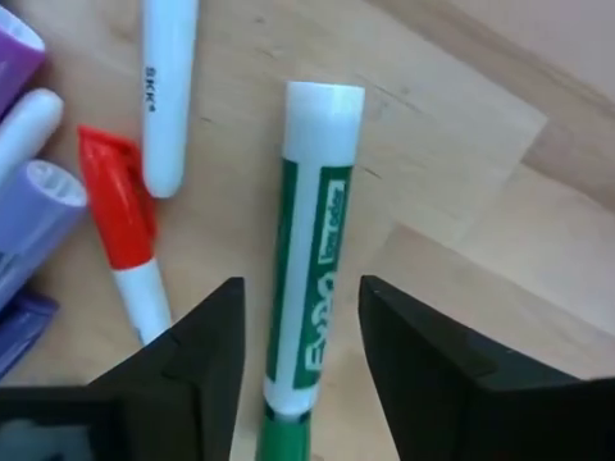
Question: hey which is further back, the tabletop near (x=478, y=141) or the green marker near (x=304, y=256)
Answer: the tabletop

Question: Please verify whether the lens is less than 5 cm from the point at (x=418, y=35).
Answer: no

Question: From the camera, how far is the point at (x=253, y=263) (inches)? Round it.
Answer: 5 in

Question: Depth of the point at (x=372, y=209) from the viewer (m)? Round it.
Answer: 0.12 m

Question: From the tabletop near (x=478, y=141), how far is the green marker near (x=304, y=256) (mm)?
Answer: 60 mm

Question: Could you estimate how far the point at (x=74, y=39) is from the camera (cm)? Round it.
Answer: 10 cm

